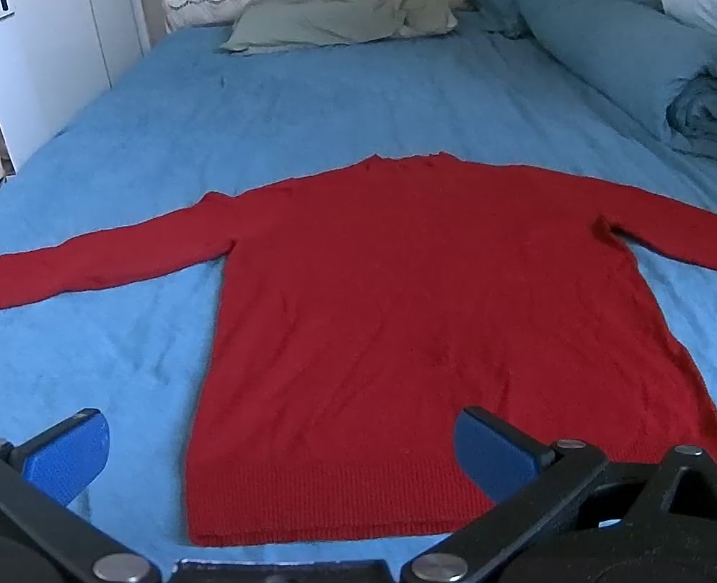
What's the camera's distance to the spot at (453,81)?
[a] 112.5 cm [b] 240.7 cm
[a]
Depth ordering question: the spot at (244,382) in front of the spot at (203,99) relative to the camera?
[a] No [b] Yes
[b]
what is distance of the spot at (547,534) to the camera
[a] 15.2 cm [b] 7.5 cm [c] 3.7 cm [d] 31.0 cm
[b]
